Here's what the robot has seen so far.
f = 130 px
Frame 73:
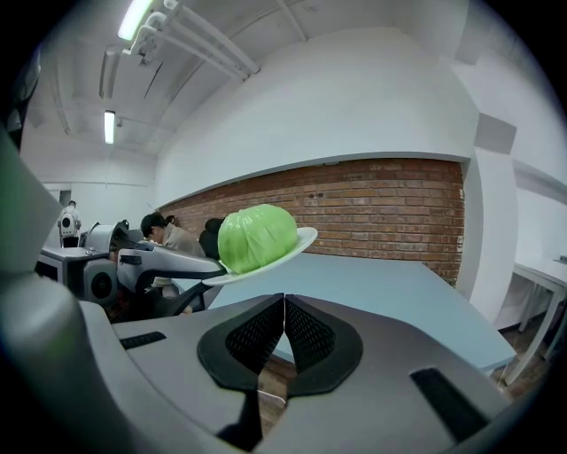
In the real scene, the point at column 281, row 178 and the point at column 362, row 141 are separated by 66.3 cm, point to point.
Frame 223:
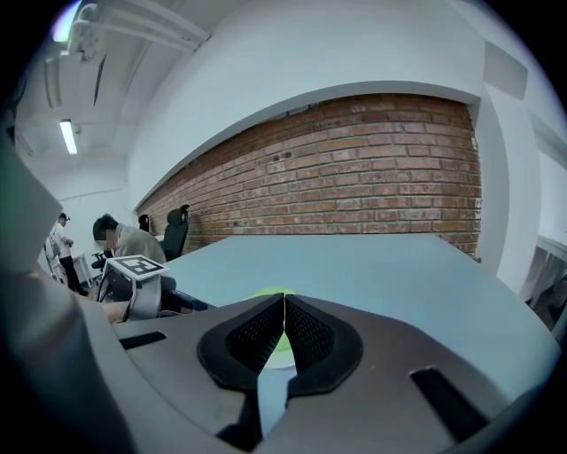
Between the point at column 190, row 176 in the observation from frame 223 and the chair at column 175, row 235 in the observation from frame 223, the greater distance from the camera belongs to the point at column 190, row 176 in the observation from frame 223.
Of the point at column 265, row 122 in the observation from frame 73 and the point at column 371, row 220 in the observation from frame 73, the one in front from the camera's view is the point at column 371, row 220 in the observation from frame 73.
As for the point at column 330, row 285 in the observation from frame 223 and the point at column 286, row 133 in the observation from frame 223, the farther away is the point at column 286, row 133 in the observation from frame 223.
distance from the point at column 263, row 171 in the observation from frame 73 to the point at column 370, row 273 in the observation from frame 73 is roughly 101.8 cm
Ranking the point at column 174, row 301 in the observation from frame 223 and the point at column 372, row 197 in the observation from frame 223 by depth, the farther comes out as the point at column 372, row 197 in the observation from frame 223.
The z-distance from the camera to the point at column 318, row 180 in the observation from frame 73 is 93.7 cm.
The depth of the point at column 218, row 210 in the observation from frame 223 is 95.7 cm.
